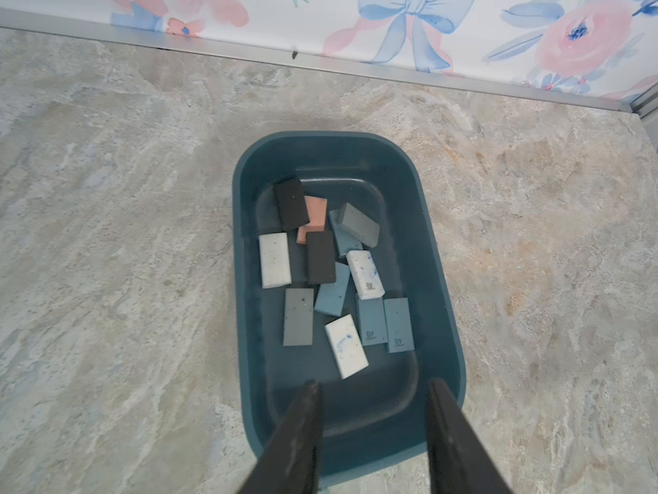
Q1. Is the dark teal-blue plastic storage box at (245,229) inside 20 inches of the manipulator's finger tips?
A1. yes

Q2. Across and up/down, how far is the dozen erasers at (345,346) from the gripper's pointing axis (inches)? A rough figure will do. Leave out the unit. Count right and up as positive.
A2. [-1, -6]

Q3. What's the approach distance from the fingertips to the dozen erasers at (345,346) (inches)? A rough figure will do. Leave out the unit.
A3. 6

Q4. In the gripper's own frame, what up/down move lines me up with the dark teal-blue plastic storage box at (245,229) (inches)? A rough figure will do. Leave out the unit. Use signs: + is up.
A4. -2

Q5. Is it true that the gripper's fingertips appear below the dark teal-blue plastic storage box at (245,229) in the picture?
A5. yes

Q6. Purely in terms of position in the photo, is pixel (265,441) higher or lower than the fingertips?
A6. lower

